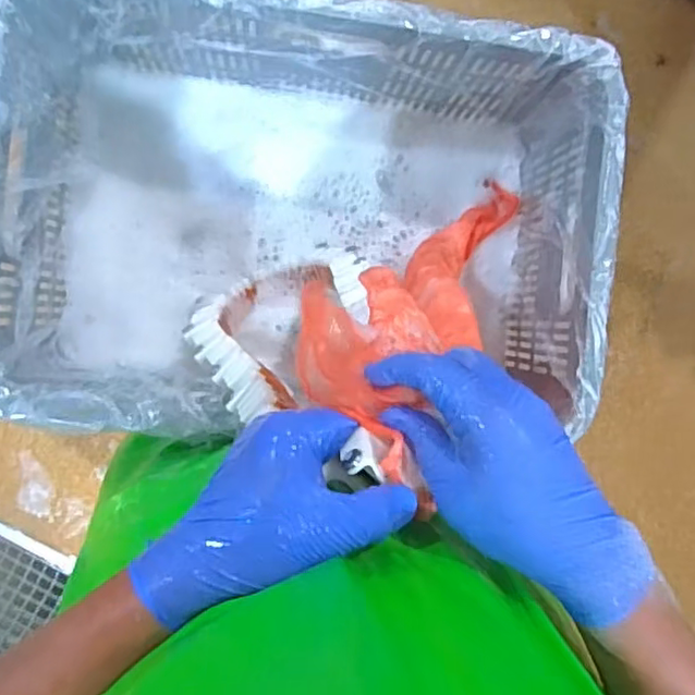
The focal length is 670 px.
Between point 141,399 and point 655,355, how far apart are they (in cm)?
119.4

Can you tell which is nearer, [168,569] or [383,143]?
[168,569]

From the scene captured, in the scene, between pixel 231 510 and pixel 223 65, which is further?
pixel 223 65

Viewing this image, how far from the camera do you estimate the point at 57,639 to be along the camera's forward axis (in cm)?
31.6

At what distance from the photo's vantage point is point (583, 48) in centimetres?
56.7

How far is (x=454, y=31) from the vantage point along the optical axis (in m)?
0.552

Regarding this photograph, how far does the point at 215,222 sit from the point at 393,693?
1.943 feet

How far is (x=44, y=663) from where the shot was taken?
0.311m

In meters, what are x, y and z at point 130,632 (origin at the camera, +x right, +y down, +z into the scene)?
(-0.095, 0.126, 0.310)

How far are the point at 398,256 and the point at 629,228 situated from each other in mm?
803

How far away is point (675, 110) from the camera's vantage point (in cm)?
132.1

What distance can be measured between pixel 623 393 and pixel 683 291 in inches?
9.85

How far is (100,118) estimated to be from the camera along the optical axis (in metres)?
0.729

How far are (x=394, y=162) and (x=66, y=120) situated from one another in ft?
1.122

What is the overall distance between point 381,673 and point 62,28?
0.590m

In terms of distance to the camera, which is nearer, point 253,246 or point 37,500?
point 253,246

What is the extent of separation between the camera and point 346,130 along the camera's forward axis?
75.7cm

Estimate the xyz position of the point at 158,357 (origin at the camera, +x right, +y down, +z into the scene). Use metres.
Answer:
(-0.205, 0.010, 0.753)

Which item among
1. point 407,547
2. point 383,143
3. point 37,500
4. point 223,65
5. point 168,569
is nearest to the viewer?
point 168,569

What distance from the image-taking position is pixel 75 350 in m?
0.734

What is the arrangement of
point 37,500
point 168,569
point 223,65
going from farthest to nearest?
point 37,500 > point 223,65 > point 168,569

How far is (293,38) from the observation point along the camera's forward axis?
1.960 ft

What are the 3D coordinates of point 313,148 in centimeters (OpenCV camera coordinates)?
(-3.8, -22.5, 75.6)
